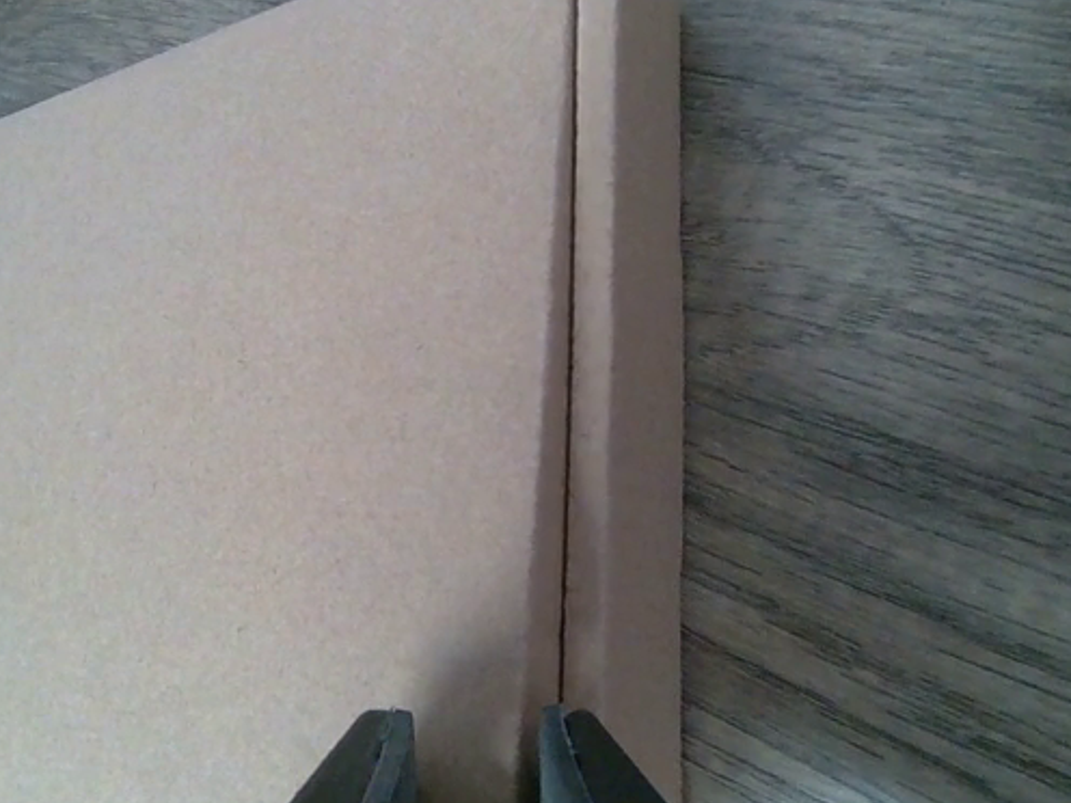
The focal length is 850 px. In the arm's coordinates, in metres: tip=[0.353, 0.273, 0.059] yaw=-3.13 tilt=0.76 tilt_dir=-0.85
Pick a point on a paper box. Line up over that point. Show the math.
Paper box: at (238, 413)
Spot straight below the gripper: (476, 759)
Gap right in the image ≈ -0.041 m
Gap up in the image ≈ 0.042 m
Image right, in the arm's axes = (cos(yaw), sin(yaw)) = (cos(-3.13), sin(-3.13)) = (-1.000, -0.012)
Image up, in the arm's axes = (-sin(yaw), cos(yaw)) = (0.012, -1.000)
Move = gap right × image right + gap up × image up = -0.041 × (-1.000, -0.012) + 0.042 × (0.012, -1.000) = (0.042, -0.042) m
Target = tip + move = (0.353, 0.273) + (0.042, -0.042) = (0.395, 0.231) m
Length of the move = √(0.042² + (-0.042)²) = 0.059 m
Lined up before moving (within 0.02 m)? 0.059 ≥ 0.02, so no
